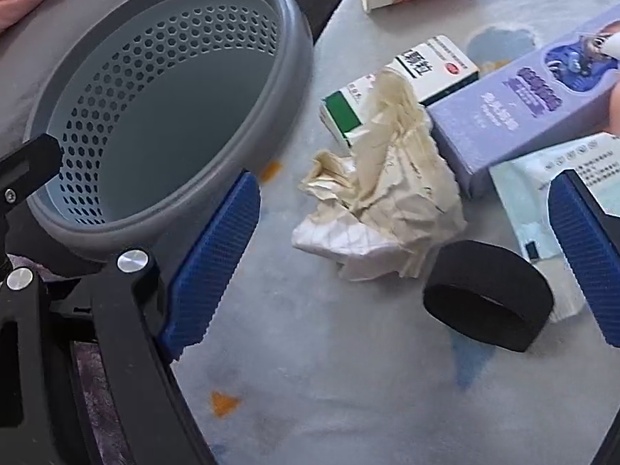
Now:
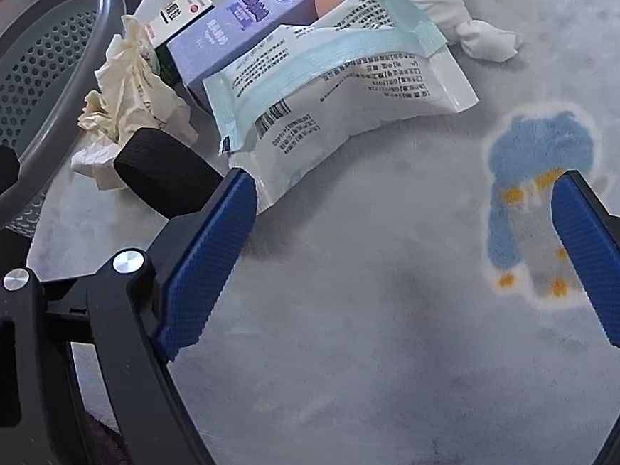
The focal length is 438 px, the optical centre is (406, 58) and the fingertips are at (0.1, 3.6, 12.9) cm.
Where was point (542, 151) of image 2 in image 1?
out of view
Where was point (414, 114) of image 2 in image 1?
out of view
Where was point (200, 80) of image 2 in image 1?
[487, 168]
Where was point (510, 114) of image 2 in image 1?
out of view
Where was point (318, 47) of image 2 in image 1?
out of view
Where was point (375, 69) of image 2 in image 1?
out of view
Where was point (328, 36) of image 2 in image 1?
out of view
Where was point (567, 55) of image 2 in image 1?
out of view
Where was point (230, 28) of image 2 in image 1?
[517, 110]
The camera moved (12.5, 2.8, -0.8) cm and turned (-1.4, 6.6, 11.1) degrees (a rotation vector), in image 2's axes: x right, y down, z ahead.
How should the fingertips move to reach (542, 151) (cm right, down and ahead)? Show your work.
Same point in image 1: out of view, so can't triangulate
Depth ≈ 17.7 cm
Right of the camera ≈ 5.8 cm
Down from the camera ≈ 3.9 cm
From the fingertips = (right, down, depth) - fingertips = (5.8, 3.9, 17.7) - (0.1, 3.6, 12.9) = (5.7, 0.3, 4.8) cm
Between the fingers? no
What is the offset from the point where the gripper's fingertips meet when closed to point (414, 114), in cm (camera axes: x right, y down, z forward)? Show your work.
Same point in image 1: out of view, so can't triangulate
Depth ≈ 18.2 cm
Right of the camera = (x - centre x) * depth / focal length = (414 - 406) * 18.2 / 438 = 0.3 cm
Down from the camera = (y - centre y) * depth / focal length = (114 - 58) * 18.2 / 438 = 2.3 cm
From the fingertips = (right, down, depth) - fingertips = (0.3, 2.3, 18.2) - (0.1, 3.6, 12.9) = (0.2, -1.3, 5.3) cm
Between the fingers? no
